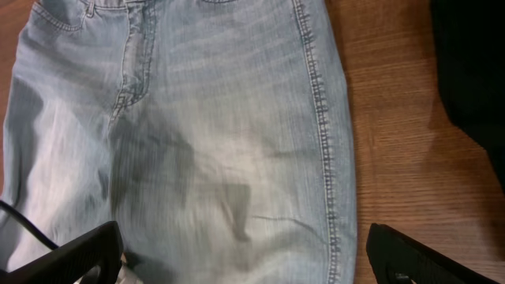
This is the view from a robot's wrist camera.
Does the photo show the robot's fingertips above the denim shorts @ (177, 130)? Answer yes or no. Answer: No.
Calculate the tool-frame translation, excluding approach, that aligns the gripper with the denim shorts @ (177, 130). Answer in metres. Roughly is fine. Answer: Left by 0.09 m, down by 0.04 m.
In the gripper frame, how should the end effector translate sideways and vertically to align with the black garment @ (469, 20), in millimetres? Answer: Right by 165 mm, up by 74 mm.
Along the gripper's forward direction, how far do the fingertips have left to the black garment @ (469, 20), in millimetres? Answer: Approximately 143 mm.
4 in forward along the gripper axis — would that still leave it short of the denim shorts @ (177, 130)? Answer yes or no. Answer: Yes.
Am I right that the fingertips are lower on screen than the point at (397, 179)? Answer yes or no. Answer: Yes.
